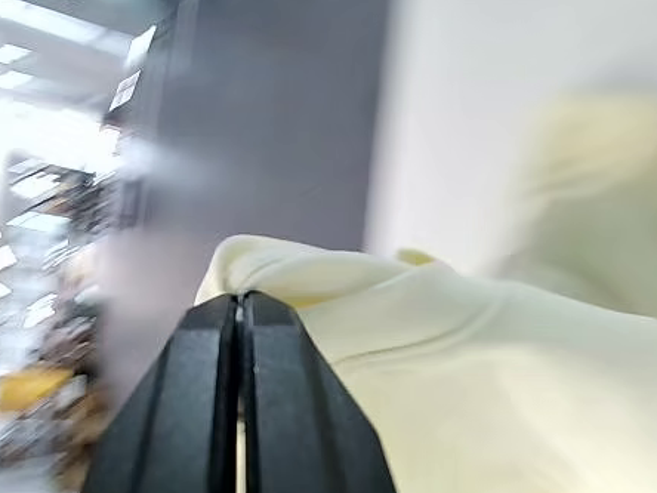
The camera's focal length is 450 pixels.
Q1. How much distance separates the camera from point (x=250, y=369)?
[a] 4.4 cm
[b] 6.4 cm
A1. b

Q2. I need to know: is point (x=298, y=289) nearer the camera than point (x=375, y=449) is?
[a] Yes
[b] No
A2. b

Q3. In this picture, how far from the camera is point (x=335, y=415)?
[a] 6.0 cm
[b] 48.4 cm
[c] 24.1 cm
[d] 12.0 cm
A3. a

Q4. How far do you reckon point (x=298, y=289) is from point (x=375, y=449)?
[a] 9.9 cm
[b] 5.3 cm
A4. b

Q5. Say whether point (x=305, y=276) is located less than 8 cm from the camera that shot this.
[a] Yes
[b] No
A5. b

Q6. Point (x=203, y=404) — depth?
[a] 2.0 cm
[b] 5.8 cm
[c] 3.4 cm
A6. b

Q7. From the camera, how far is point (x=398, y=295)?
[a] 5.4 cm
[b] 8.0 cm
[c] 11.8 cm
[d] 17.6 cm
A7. c

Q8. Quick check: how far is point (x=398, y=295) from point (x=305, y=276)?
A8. 2.6 cm.

